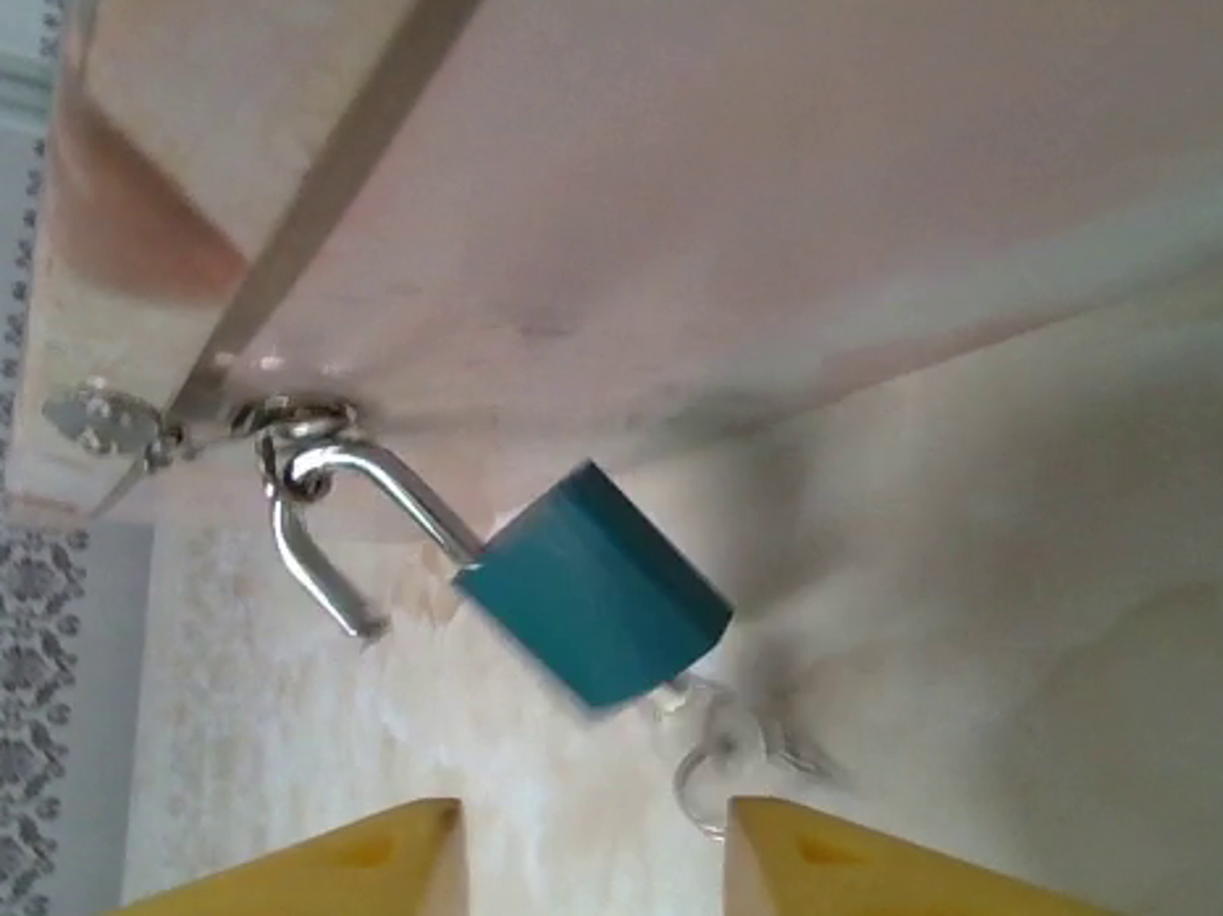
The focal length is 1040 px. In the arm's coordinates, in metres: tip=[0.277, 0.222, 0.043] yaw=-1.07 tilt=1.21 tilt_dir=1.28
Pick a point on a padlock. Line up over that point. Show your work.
Padlock: pixel (586, 586)
Spot straight below the gripper: (878, 832)
Gap right in the image ≈ -0.012 m
Gap up in the image ≈ 0.026 m
Image right, in the arm's axes = (cos(yaw), sin(yaw)) = (cos(-1.07), sin(-1.07)) = (0.480, -0.877)
Image up, in the arm's axes = (-sin(yaw), cos(yaw)) = (0.877, 0.480)
Move = gap right * image right + gap up * image up = -0.012 * (0.480, -0.877) + 0.026 * (0.877, 0.480) = (0.017, 0.023) m
Target = tip + move = (0.277, 0.222) + (0.017, 0.023) = (0.294, 0.245) m
Length of the move = sqrt(0.017^2 + 0.023^2) = 0.029 m
Lined up already (within 0.02 m)? 0.029 >= 0.02, so no
